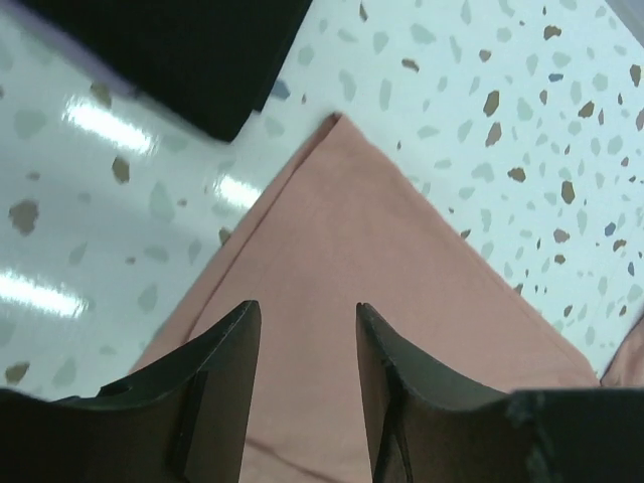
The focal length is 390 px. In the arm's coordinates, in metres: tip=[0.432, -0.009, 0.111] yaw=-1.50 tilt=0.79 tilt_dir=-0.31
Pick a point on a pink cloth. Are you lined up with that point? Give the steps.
Pink cloth: at (340, 233)
Spot straight below the gripper: (255, 266)
Error right in the picture ≈ 0.056 m
Error up in the picture ≈ 0.018 m
Picture right, in the arm's axes = (cos(yaw), sin(yaw)) = (cos(-1.50), sin(-1.50)) = (0.071, -0.997)
Picture up, in the arm's axes = (-sin(yaw), cos(yaw)) = (0.997, 0.071)
Move = error right * picture right + error up * picture up = 0.056 * (0.071, -0.997) + 0.018 * (0.997, 0.071) = (0.022, -0.055) m
Target = tip + move = (0.432, -0.009) + (0.022, -0.055) = (0.454, -0.064) m
Length of the move = sqrt(0.022^2 + (-0.055)^2) = 0.059 m
Lined up (within 0.02 m)? 0.059 >= 0.02, so no
